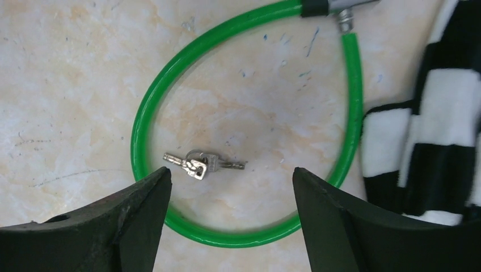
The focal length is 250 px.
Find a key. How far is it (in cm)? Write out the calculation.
Position in the image: (216, 164)
Opposite edges: (204, 161), (244, 167)
Span in pixels = √((244 − 204)² + (167 − 161)²) = 40 px
Actual span ≈ 3.7 cm
Depth = focal length × actual span ÷ span in pixels = 250 × 3.7 ÷ 40 = 23.1 cm
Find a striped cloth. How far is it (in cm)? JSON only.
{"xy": [421, 141], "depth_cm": 18.8}
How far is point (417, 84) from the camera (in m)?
0.194
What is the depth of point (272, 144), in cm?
21.9
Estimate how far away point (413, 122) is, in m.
0.191
